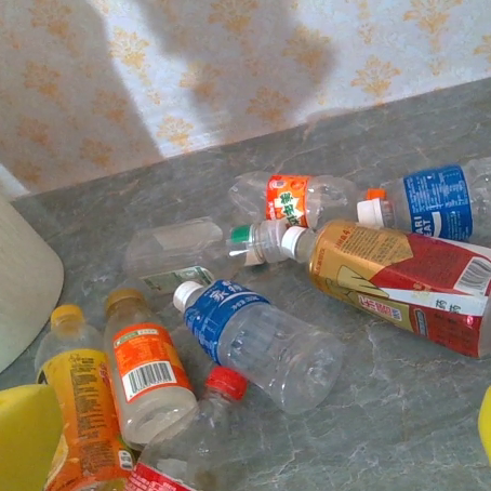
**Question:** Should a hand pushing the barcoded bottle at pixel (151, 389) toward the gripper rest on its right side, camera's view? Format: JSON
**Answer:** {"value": "no"}

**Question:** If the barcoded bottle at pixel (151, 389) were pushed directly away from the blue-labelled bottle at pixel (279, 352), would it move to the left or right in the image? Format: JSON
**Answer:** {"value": "left"}

